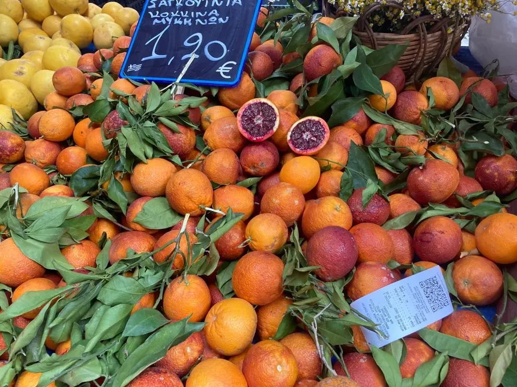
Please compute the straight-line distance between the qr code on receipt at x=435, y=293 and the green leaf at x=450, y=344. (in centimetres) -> 6 centimetres
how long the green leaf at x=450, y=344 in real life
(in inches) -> 4 inches
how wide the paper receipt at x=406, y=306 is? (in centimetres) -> 6 centimetres
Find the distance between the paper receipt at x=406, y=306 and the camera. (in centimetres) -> 63 centimetres
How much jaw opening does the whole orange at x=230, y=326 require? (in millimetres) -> 71 millimetres
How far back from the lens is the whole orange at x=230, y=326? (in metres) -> 0.61 metres
